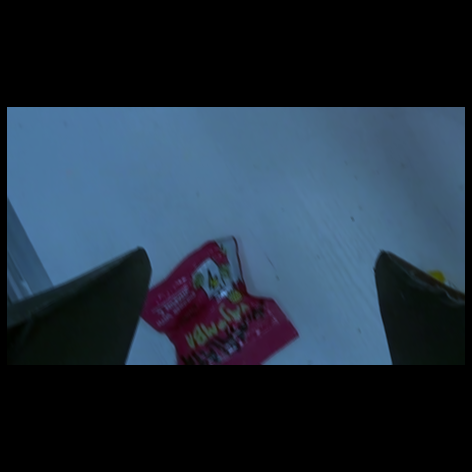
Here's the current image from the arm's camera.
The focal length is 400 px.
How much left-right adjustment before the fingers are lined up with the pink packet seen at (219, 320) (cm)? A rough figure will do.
4 centimetres left
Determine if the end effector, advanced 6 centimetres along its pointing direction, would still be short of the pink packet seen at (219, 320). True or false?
false
